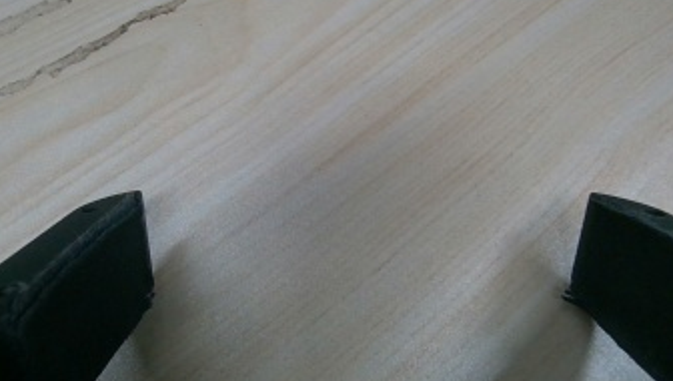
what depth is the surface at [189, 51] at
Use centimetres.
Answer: 13.4 centimetres
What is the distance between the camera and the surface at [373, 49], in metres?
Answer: 0.136 metres
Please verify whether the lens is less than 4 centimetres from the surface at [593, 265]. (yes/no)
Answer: No
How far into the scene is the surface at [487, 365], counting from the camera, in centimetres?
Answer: 10.0 centimetres
